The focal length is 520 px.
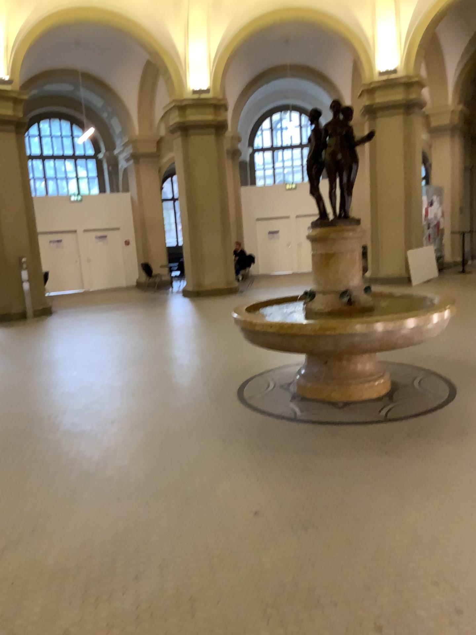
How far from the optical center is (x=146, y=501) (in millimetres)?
3043

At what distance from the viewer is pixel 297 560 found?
241 cm

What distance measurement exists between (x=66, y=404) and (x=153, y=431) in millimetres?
1198

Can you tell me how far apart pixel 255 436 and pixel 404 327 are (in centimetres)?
138

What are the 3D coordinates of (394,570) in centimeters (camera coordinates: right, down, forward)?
(68, 111, 230)

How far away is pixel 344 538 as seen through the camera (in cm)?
255

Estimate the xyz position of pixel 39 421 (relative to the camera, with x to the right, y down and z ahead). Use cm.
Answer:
(-170, 91, 448)

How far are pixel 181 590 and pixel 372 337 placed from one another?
231cm

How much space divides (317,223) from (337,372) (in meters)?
1.32

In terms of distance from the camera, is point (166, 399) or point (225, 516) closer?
point (225, 516)

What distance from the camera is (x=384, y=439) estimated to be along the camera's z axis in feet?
12.2

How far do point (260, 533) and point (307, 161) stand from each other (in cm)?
329

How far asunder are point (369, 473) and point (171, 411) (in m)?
1.97

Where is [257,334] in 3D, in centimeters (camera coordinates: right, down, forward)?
(15, 16, 430)

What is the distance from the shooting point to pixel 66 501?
311 cm

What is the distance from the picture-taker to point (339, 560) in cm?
239

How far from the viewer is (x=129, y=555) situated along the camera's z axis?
2.53 m

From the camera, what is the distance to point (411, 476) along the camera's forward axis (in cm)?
312

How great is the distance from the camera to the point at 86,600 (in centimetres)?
223
